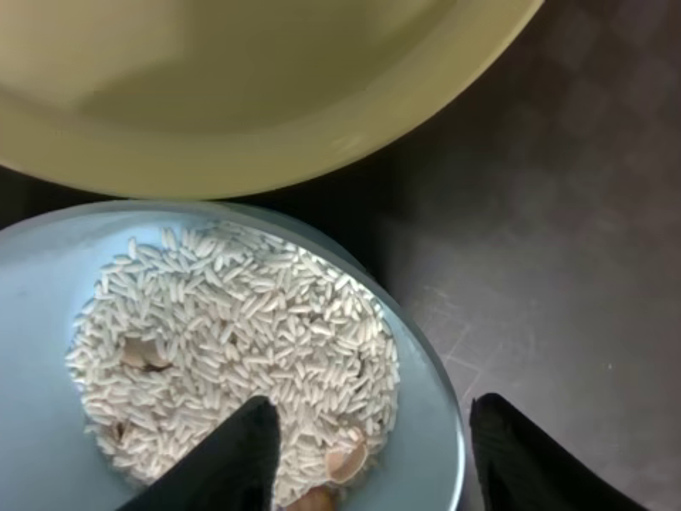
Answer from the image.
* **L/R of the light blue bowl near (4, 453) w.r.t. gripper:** left
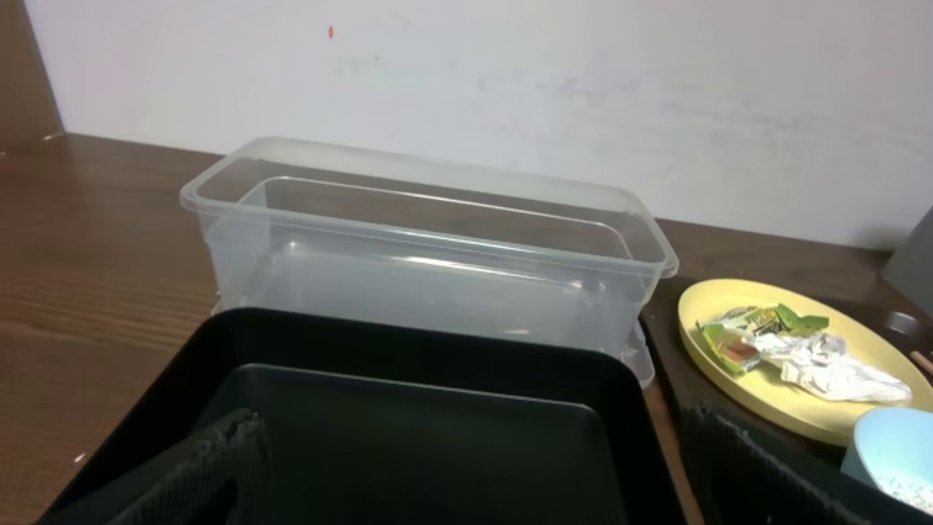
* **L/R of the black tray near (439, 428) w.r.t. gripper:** left
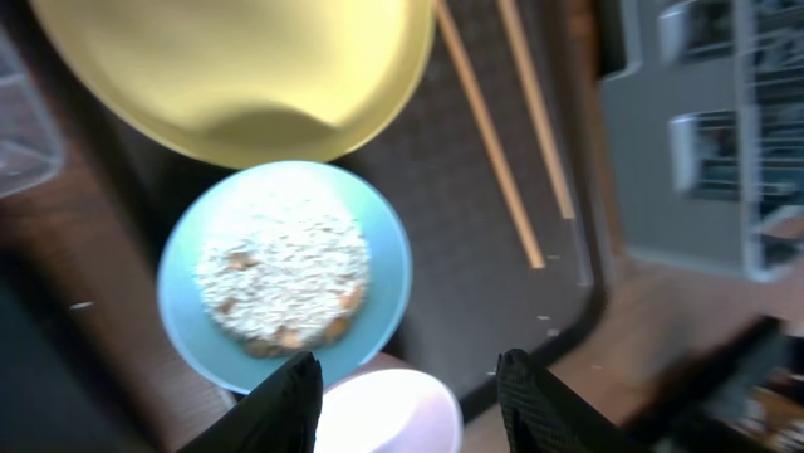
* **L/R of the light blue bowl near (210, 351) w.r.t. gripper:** left
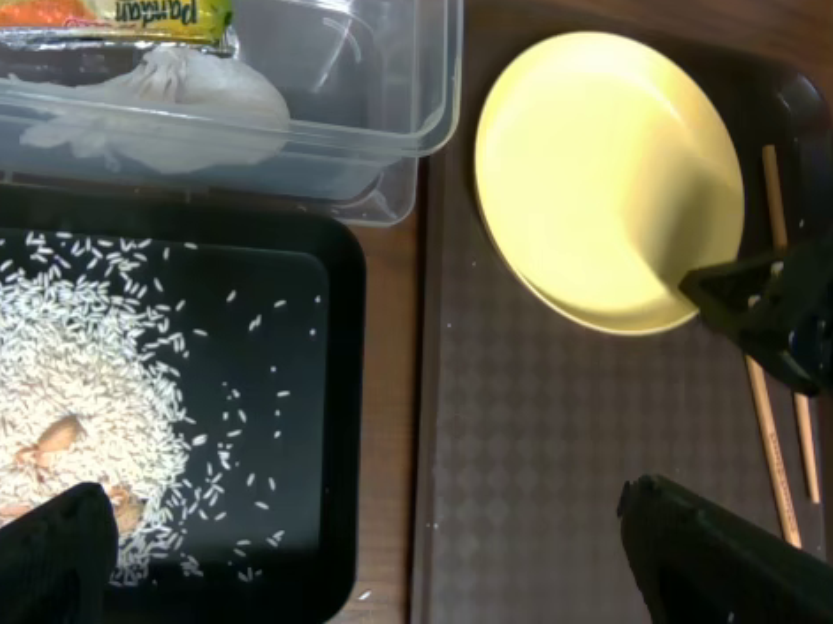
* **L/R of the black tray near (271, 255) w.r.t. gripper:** left
